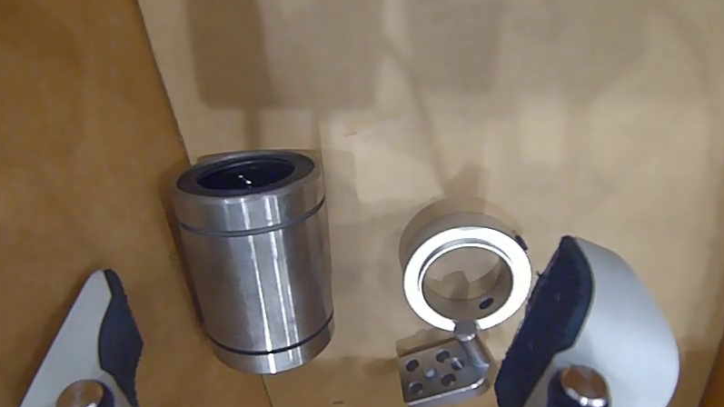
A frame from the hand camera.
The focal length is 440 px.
Input: relative to the drilled block seen at (x=434, y=377), is the steel cylinder left or right in the picture?
Output: Left.
Input: Is the steel cylinder too wide relative to a 9 cm gripper opening? (Y/N)
Output: N.
Input: Within the camera frame, is the drilled block seen at (x=434, y=377) situated up or down from the steel cylinder?
Output: Down.
